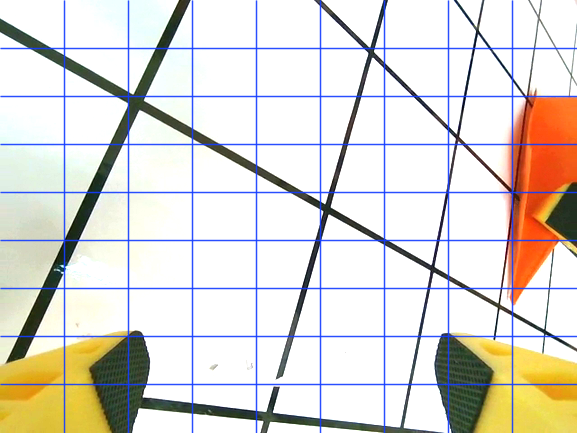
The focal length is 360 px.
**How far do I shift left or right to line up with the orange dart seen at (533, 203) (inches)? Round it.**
right 8

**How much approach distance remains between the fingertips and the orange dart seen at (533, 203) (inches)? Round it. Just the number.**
8

